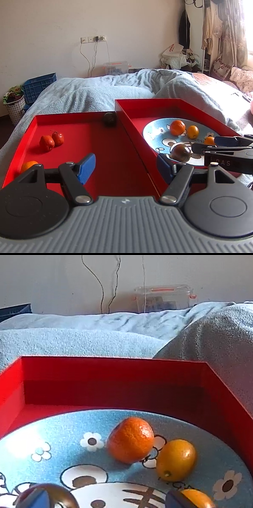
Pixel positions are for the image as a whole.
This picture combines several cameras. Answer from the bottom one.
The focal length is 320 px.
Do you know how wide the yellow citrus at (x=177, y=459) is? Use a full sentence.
The real width of the yellow citrus at (x=177, y=459) is roughly 3.1cm.
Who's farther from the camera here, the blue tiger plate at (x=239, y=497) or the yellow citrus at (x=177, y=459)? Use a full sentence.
Out of the blue tiger plate at (x=239, y=497) and the yellow citrus at (x=177, y=459), the one further from the camera is the yellow citrus.
